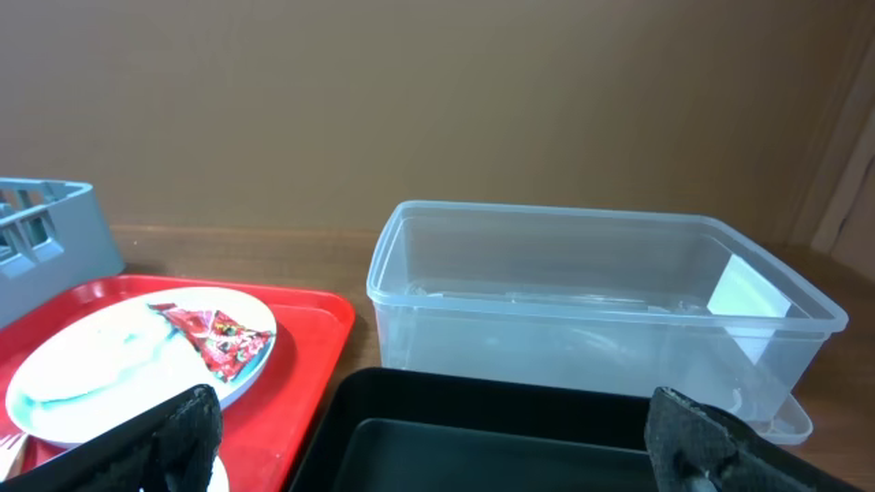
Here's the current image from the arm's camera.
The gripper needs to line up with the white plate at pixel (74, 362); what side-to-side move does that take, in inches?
11.5 left
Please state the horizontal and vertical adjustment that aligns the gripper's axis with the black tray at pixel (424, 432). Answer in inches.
0.3 left and 7.1 down
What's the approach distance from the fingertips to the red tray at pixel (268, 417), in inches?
6.6
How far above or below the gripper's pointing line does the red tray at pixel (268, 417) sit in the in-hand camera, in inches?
7.0 down
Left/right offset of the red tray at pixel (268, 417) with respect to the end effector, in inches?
4.8 left
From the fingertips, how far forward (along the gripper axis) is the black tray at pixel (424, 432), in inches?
6.2
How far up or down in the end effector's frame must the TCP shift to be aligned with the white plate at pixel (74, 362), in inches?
6.4 down
